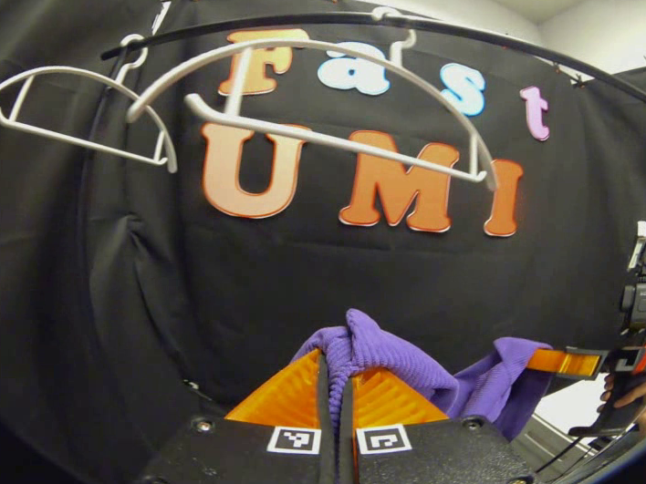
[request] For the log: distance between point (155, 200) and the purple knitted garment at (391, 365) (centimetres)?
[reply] 84 cm
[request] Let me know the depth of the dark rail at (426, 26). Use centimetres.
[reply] 20 cm
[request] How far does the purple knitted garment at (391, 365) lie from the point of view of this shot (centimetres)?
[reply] 12 cm
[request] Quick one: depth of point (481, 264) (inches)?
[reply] 31 in
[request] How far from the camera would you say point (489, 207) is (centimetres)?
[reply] 80 cm
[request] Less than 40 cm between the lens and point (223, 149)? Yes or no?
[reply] no
